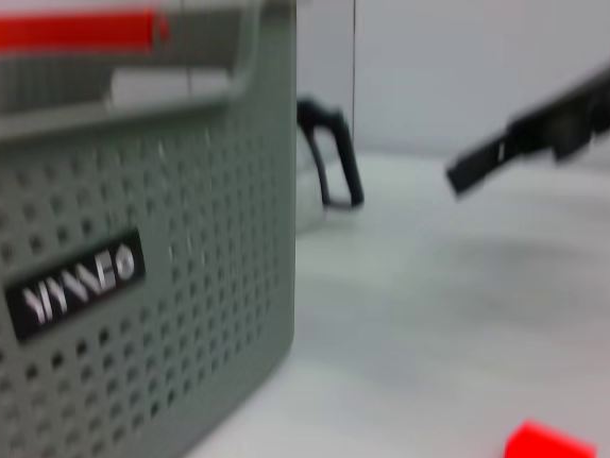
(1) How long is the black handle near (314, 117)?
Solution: close to 4.0 inches
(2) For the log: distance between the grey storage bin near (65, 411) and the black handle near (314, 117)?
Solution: About 16.2 inches apart.
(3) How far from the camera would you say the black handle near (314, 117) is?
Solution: I'd estimate 23.0 inches.
